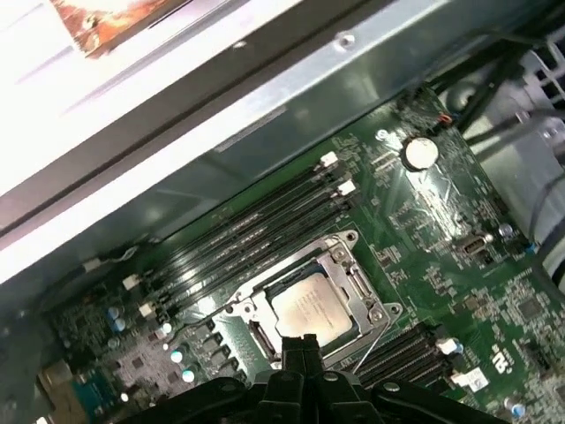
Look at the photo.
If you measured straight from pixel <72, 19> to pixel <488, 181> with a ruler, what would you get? Roughly 312 mm.
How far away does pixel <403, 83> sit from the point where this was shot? The depth is 210 mm.
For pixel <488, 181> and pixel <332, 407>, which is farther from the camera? Pixel <488, 181> is more distant.
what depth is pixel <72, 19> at Somewhere near 252 mm.
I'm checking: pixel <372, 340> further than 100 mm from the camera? yes
